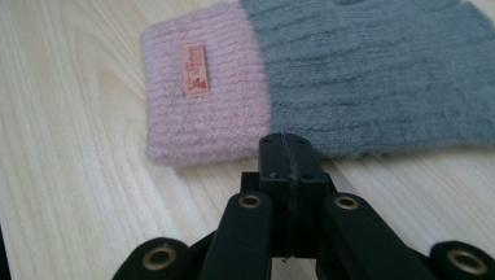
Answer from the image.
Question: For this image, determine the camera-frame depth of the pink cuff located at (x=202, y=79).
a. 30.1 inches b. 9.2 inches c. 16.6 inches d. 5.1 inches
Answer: d.

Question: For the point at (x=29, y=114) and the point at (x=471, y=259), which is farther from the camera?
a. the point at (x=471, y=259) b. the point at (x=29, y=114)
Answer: b.

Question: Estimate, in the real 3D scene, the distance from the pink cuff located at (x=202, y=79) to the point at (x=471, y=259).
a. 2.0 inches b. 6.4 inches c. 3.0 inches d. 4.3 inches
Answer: d.

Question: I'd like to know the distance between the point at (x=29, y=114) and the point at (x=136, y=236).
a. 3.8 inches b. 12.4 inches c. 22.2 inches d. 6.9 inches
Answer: a.

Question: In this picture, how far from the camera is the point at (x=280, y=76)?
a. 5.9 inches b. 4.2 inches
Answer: b.

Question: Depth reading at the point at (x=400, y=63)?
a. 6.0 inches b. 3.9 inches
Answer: b.

